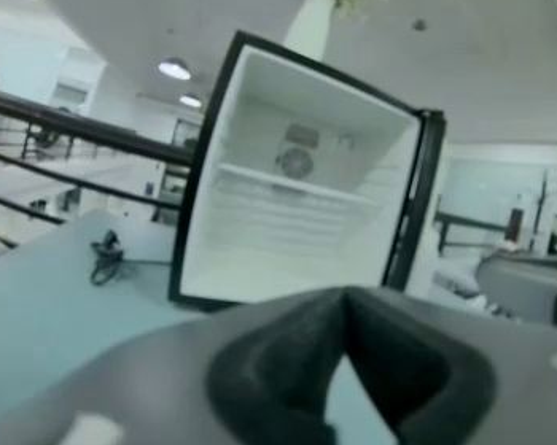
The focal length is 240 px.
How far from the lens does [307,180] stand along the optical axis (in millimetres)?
584

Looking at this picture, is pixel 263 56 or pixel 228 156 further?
pixel 228 156

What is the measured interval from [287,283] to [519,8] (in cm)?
346.4

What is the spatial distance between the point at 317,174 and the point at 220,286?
0.343m

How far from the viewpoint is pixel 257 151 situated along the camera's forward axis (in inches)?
21.60

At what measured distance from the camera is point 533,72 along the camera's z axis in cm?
155.7

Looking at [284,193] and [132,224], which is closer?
[284,193]

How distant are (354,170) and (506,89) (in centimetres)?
350.8

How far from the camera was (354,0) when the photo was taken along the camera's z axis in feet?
1.311

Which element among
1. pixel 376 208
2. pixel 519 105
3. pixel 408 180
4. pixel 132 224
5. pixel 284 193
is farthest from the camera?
pixel 519 105

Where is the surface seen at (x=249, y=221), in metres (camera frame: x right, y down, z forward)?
(-0.070, -0.001, 0.587)

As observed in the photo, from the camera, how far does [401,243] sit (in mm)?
427

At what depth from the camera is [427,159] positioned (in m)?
0.383

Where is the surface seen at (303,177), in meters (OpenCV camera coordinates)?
(0.058, -0.109, 0.577)

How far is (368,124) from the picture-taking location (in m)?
0.481

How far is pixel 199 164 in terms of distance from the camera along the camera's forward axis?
0.351 metres

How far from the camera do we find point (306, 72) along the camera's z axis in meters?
0.338

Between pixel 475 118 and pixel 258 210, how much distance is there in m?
3.622

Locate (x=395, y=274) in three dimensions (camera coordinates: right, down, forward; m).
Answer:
(0.221, 0.109, 0.437)

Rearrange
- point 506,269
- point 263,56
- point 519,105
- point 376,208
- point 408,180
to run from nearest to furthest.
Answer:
point 506,269 < point 263,56 < point 408,180 < point 376,208 < point 519,105

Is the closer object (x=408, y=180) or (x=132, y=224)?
(x=408, y=180)

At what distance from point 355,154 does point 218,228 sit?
1.276 feet

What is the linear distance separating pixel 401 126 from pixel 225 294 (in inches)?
18.40
